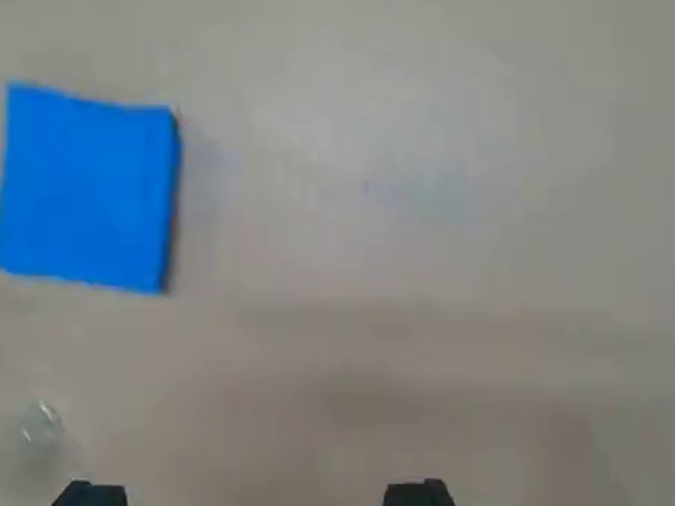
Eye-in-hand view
Depth to the spot at (288, 359), please. (Unit: cm) Number only.
61.5
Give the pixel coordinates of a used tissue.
No used tissue in view.
